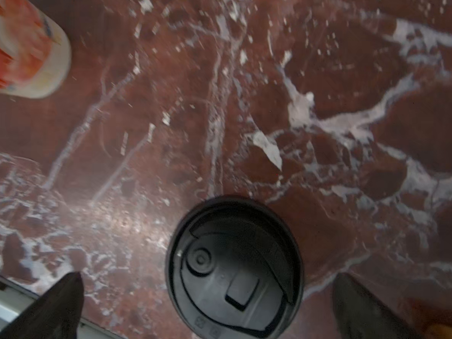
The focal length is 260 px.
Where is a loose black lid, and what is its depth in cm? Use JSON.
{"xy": [234, 271], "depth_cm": 15.6}
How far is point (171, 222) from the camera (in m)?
0.181
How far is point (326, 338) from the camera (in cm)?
16.3
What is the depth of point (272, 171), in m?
0.173
